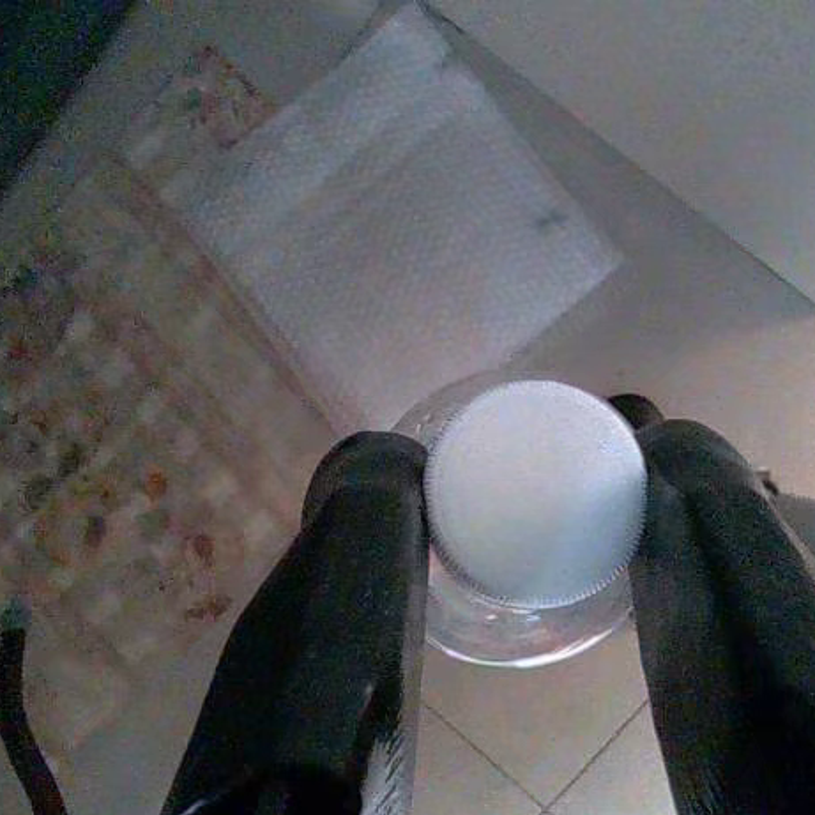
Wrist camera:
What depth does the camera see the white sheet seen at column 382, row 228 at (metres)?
Estimated at 0.623 m.
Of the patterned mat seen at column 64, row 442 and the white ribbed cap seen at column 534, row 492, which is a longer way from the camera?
I'd go with the patterned mat.
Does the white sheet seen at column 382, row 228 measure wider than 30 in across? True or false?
False
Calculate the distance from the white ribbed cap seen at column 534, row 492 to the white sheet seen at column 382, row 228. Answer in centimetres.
Roughly 57.3 cm in a straight line.
